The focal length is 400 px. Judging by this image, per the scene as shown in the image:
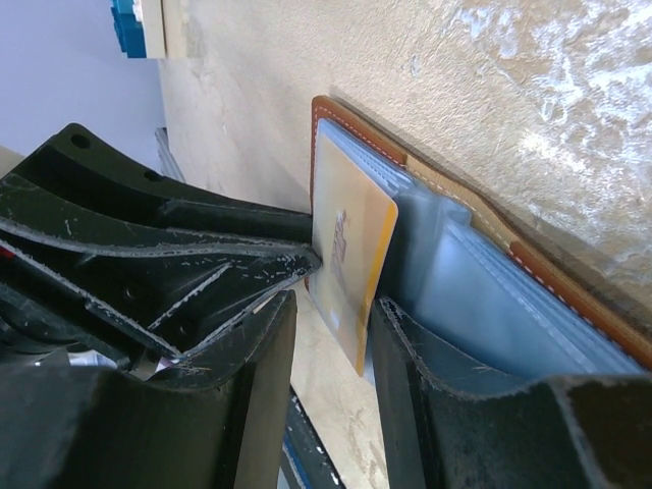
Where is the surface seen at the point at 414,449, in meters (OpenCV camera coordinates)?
(0.014, 0.034, 0.068)

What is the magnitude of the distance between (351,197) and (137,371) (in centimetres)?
12.1

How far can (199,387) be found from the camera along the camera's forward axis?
62mm

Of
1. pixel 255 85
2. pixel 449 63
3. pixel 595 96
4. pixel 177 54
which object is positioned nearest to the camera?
pixel 595 96

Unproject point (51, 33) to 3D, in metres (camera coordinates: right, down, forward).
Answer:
(-0.338, -0.261, 0.474)

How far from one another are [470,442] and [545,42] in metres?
0.078

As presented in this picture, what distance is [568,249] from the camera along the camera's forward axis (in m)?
0.086

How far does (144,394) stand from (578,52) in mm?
92

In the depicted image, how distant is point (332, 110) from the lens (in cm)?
14.8

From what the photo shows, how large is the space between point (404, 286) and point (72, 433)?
0.356 feet

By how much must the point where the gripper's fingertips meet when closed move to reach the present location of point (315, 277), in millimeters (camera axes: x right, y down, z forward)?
(-7, -6, 36)

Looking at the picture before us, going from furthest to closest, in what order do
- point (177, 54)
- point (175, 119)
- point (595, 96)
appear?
point (175, 119) → point (177, 54) → point (595, 96)

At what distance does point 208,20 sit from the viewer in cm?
27.8

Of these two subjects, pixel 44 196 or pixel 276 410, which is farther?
pixel 44 196

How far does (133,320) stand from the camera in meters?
0.165

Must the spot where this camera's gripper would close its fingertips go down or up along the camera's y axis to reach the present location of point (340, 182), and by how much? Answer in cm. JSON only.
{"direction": "up", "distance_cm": 4.2}

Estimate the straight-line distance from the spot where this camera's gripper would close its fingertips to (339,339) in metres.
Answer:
0.035

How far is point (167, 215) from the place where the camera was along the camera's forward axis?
17.4 centimetres

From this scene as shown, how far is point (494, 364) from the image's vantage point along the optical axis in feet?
0.334

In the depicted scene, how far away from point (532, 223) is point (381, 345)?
49 millimetres

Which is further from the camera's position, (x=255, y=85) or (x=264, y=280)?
(x=255, y=85)

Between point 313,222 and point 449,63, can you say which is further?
point 313,222

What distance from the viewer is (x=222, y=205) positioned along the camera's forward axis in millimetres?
174

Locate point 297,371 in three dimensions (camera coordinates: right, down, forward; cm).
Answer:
(-2.5, 8.3, 27.5)

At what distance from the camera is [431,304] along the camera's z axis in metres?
0.120

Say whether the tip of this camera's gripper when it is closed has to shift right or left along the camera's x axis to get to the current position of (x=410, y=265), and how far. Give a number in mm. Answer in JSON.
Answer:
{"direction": "right", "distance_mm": 25}
